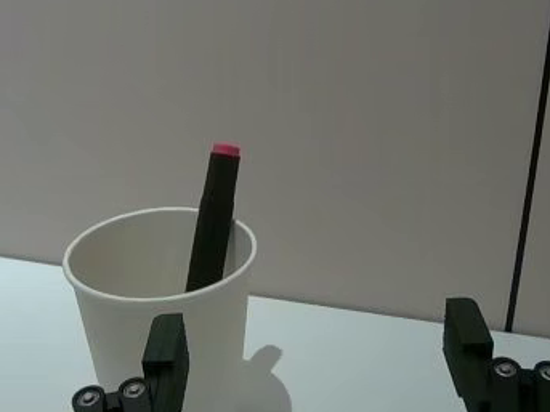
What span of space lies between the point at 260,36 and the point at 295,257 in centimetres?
15.4

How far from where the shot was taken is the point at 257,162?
416 mm

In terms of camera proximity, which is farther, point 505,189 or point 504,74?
point 505,189

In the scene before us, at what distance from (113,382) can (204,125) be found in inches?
7.23

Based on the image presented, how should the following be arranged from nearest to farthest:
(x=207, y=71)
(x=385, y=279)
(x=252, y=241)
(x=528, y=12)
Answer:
(x=252, y=241)
(x=528, y=12)
(x=207, y=71)
(x=385, y=279)

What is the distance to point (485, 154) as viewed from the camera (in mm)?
368

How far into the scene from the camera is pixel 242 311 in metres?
0.292

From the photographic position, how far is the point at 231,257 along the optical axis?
0.320m

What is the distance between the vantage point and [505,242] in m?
0.391

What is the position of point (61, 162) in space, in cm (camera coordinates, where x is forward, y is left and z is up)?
(46.0, 15.4, 3.2)

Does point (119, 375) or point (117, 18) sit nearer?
point (119, 375)

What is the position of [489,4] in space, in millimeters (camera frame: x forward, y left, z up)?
(329, -117, 110)

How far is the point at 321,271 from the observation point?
43.9 cm

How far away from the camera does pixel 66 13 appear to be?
0.405 meters

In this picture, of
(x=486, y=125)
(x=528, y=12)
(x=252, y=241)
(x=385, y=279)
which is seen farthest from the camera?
(x=385, y=279)

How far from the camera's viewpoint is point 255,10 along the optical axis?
14.49 inches

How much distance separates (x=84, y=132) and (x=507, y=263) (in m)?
0.296

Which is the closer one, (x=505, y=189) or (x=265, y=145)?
(x=505, y=189)

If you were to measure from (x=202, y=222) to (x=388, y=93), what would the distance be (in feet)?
0.454

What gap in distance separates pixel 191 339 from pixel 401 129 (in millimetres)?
183

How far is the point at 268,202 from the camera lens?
0.427m

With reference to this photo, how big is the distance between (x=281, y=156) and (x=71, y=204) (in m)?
0.171

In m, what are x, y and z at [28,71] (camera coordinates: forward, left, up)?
(0.433, 0.170, 0.093)
